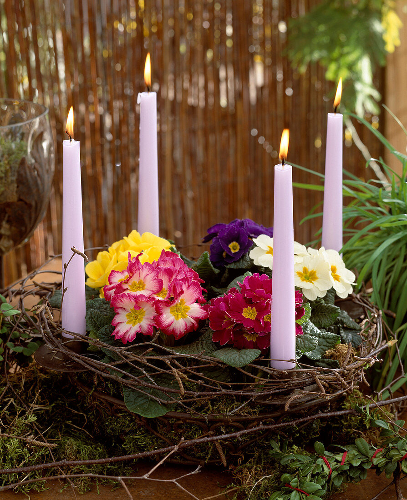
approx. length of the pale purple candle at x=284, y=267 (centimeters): 21.7
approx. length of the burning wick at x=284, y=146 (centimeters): 3.6
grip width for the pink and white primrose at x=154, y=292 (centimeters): 8.9
